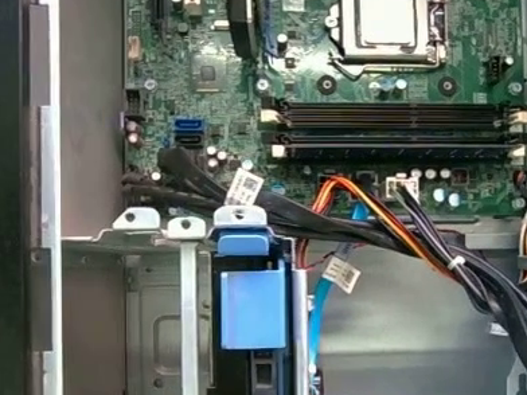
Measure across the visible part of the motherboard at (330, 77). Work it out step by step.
Real size ≈ 24.4 cm
Endpoints: (127, 77), (523, 77)
Size in pixels = 523 - 127 = 396 px
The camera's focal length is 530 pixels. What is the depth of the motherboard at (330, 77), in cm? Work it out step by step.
Depth = focal length · real size / size in pixels = 530 · 24.4 / 396 = 32.7 cm
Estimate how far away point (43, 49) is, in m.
0.16
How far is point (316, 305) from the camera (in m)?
0.28
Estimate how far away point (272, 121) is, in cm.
30.6
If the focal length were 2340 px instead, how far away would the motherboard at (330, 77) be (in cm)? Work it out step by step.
Depth = focal length · real size / size in pixels = 2340 · 24.4 / 396 = 144.2 cm
